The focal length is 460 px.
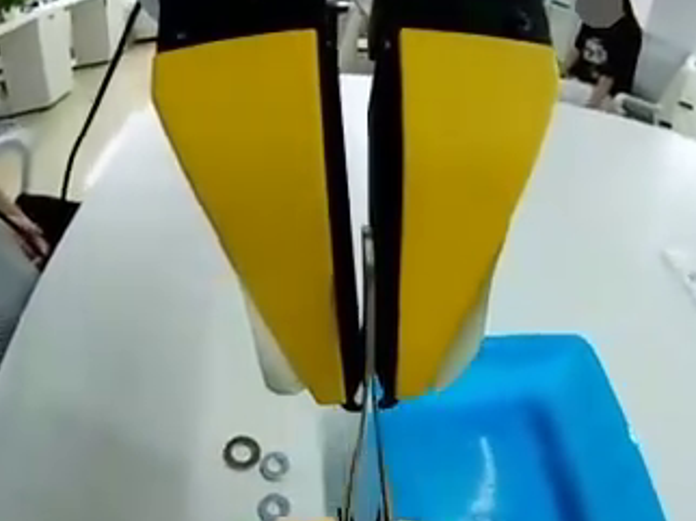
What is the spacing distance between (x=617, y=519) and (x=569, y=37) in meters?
2.340

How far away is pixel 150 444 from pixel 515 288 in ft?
0.887

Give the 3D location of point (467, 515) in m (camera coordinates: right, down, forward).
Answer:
(0.058, 0.122, 0.191)

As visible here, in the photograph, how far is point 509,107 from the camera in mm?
52

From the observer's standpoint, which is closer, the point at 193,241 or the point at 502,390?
the point at 502,390

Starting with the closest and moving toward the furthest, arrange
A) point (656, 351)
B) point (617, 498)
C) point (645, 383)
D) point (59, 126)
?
point (617, 498) < point (645, 383) < point (656, 351) < point (59, 126)

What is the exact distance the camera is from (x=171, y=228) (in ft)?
1.171

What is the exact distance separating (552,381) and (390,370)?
0.696ft

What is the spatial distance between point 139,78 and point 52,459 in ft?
11.426

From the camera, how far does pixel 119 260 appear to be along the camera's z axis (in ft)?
1.058

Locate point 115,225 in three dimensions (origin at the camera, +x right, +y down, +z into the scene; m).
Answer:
(-0.199, -0.034, 0.357)

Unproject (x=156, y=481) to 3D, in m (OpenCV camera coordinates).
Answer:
(-0.098, 0.107, 0.196)

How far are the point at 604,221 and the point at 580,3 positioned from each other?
1.870m

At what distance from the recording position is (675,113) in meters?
2.717

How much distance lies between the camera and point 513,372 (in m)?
0.230

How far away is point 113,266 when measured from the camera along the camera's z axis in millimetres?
317

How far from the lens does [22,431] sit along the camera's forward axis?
0.668 ft

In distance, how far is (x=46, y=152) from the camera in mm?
2099

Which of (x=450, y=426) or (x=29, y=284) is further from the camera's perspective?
(x=29, y=284)

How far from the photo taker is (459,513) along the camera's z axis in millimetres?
192

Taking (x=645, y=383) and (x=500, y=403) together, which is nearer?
(x=500, y=403)

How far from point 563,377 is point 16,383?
332 mm

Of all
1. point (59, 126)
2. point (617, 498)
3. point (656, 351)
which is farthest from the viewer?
point (59, 126)
